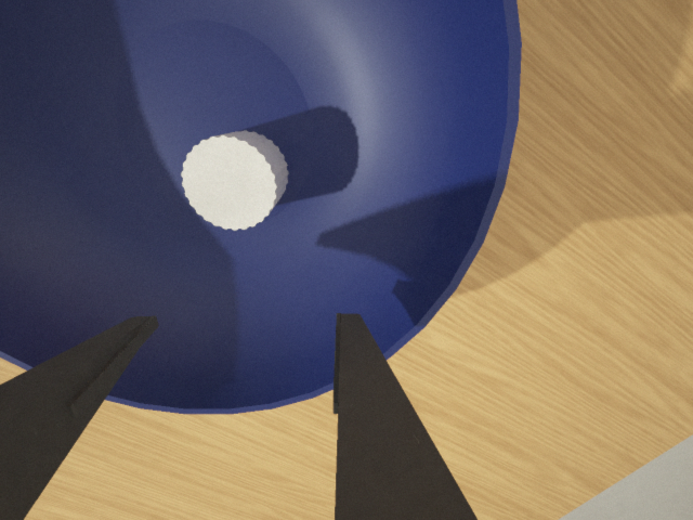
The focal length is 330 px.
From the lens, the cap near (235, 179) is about 11.8 centimeters away.
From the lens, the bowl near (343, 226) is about 14.6 centimeters away.
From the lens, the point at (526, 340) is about 18.8 centimeters away.
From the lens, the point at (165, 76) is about 12.9 centimeters away.
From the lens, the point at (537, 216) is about 15.8 centimeters away.
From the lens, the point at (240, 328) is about 15.1 centimeters away.
